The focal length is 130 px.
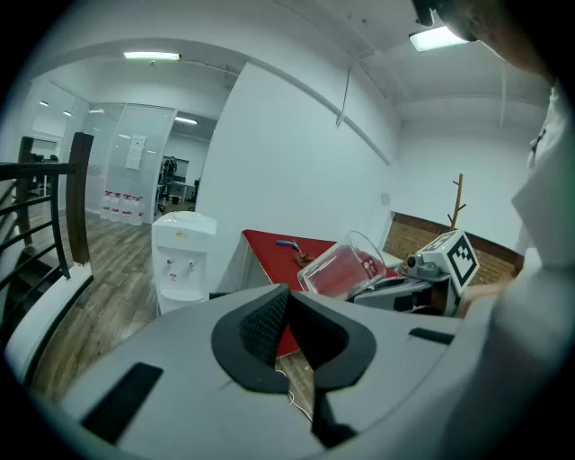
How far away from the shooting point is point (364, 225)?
68.93 inches

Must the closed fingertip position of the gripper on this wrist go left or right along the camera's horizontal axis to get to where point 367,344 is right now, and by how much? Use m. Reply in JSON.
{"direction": "right", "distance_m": 0.027}

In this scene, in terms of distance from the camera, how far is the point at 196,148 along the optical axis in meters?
3.917

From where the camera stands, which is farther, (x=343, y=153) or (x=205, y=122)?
(x=205, y=122)

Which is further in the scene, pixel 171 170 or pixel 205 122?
pixel 171 170

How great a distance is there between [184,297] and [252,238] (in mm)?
555

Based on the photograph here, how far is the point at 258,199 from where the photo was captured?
1068 mm

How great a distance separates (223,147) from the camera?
0.849 meters

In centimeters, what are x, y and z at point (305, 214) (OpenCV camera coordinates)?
(17.5, -12.8, 129.3)

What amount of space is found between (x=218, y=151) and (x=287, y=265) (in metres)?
0.909

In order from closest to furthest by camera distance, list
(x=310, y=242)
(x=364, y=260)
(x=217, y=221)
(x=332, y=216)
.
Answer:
(x=364, y=260) → (x=217, y=221) → (x=310, y=242) → (x=332, y=216)

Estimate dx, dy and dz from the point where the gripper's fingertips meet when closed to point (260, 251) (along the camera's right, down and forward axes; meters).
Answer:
(-0.167, 0.082, 0.651)

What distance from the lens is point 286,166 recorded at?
1091 mm

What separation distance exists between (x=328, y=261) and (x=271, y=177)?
3.299 ft

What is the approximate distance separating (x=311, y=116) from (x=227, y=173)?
930 millimetres

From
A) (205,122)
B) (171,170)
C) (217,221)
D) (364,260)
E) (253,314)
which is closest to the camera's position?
(253,314)

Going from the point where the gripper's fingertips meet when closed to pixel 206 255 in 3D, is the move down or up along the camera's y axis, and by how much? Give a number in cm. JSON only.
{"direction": "down", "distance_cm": 8.3}

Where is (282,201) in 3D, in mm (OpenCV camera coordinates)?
(-45, -225, 1160)

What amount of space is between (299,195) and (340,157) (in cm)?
64.0

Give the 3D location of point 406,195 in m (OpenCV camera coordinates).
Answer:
(1.913, -0.519, 1.746)

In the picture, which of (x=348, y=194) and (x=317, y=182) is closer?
(x=317, y=182)

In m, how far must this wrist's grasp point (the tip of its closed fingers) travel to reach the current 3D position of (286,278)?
0.472

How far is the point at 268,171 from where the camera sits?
1039 millimetres

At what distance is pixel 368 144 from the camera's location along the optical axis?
1441 millimetres

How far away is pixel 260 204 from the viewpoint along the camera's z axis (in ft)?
3.565

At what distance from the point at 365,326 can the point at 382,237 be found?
100.30 inches

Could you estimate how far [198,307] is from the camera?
70mm
